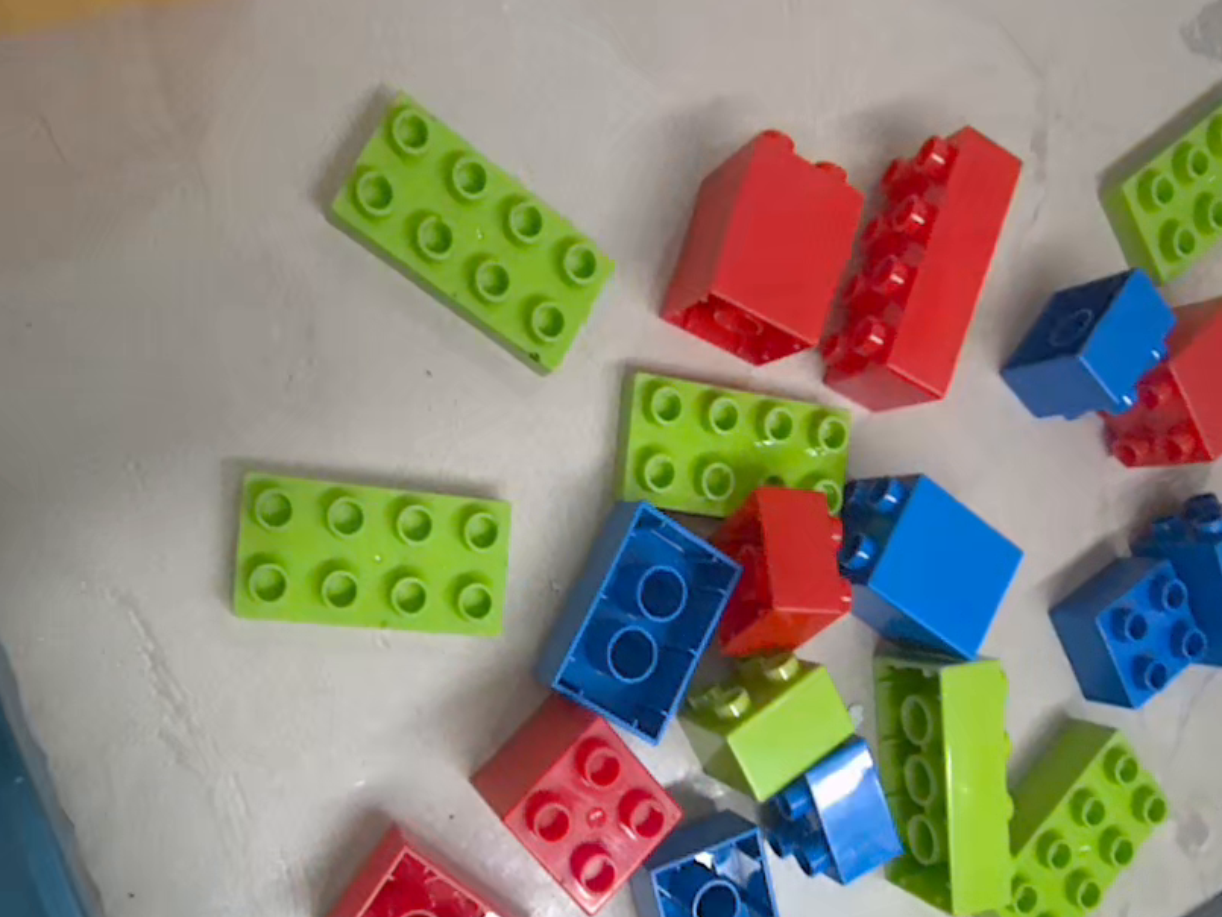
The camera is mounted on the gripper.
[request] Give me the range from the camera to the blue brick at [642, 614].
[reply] 25.2 centimetres
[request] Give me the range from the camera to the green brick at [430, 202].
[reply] 24.1 centimetres
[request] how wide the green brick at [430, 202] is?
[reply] 3.2 centimetres
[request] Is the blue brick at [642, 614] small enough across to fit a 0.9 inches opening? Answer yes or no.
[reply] no
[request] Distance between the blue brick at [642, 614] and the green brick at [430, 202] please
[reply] 10.5 centimetres
